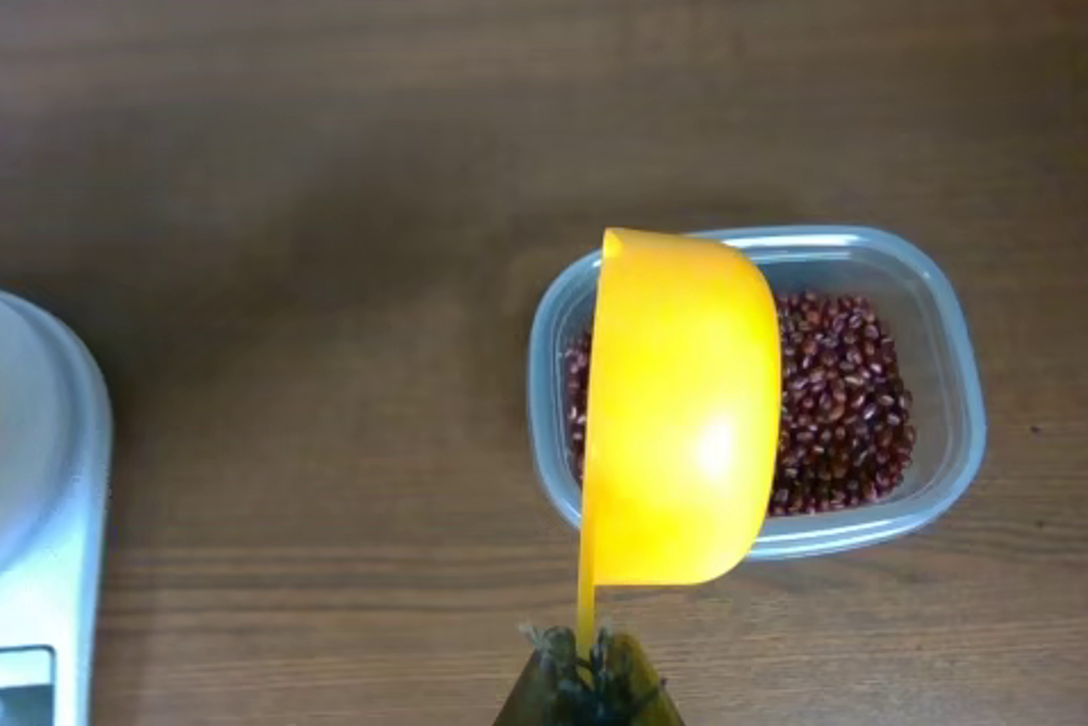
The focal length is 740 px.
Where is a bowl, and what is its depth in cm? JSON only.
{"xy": [829, 260], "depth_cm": 29.0}
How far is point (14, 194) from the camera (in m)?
0.381
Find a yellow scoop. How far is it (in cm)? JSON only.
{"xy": [683, 349], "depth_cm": 9.8}
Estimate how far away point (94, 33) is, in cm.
40.9
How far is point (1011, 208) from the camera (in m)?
0.369
